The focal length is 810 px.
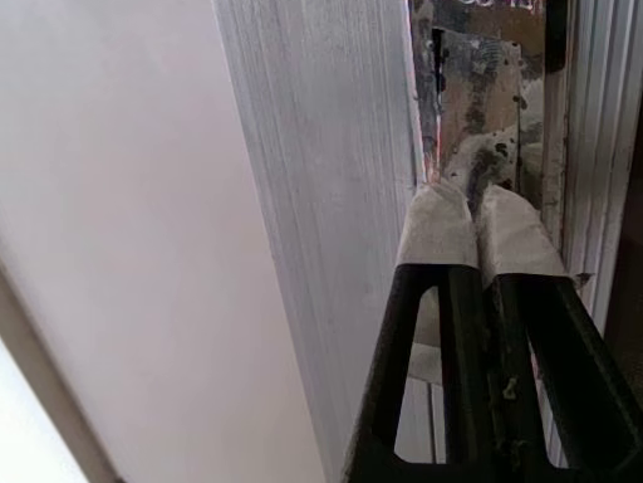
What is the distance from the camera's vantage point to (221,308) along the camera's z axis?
2.142 feet

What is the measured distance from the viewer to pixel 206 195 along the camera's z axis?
0.56m

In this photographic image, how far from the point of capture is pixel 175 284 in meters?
0.67

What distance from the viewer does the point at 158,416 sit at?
3.002 ft

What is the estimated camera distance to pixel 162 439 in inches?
37.99

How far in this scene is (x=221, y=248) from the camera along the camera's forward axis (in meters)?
0.59

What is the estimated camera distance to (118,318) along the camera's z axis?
2.604ft

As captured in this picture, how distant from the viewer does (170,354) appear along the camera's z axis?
77.8 centimetres

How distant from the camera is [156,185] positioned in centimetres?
58.7
